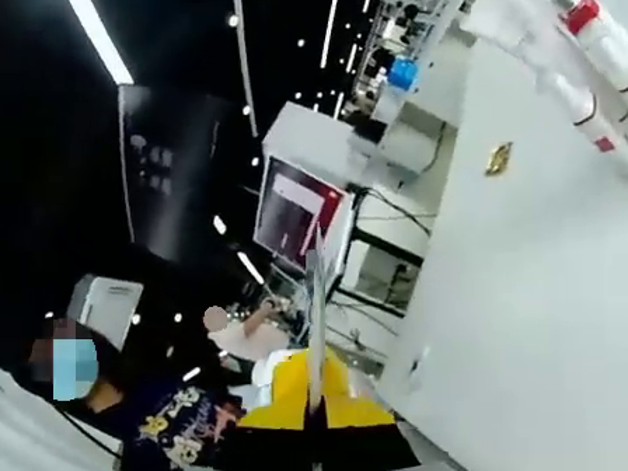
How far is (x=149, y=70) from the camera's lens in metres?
2.063

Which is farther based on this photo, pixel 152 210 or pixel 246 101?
pixel 246 101

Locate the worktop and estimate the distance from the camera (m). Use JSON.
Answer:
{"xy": [567, 342], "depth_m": 0.167}

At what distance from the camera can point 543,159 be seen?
295 mm

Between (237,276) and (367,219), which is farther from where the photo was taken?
(237,276)

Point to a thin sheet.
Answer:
(317,316)

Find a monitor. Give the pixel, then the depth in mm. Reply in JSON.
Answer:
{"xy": [297, 213], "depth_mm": 834}

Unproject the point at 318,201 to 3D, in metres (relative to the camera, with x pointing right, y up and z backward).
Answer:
(0.013, 0.089, -0.767)

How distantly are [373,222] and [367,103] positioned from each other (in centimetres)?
376.3

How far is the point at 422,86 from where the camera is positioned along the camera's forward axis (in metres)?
2.550

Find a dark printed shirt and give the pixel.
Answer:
(168,428)

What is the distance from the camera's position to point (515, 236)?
315mm

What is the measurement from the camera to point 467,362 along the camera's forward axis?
0.981 ft

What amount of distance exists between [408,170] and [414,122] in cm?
84.4

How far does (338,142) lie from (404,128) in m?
1.390

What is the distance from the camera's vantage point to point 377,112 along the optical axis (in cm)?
340.1

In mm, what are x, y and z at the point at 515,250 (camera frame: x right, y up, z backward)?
(246, -12, -303)

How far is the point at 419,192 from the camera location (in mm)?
3719

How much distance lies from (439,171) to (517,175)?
3.205 m

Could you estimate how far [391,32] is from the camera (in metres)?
4.721
